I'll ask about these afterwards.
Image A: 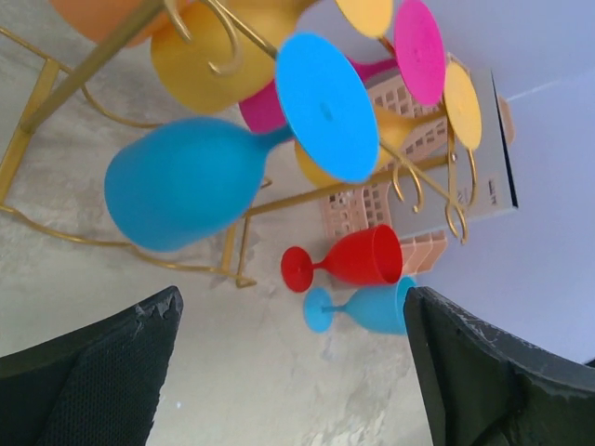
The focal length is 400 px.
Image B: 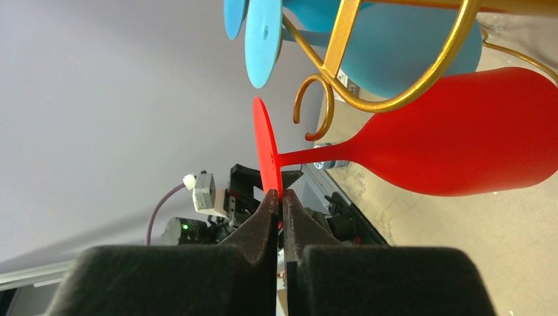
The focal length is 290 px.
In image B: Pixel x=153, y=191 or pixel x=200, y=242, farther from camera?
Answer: pixel x=153, y=191
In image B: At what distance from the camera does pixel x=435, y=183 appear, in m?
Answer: 0.162
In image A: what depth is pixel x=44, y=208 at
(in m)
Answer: 0.403
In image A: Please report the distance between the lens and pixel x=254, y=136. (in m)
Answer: 0.230
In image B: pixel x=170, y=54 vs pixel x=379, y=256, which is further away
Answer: pixel x=170, y=54
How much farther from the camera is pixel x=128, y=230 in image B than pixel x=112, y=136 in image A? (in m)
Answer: 0.367
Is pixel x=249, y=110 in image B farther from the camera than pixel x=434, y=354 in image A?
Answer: Yes.
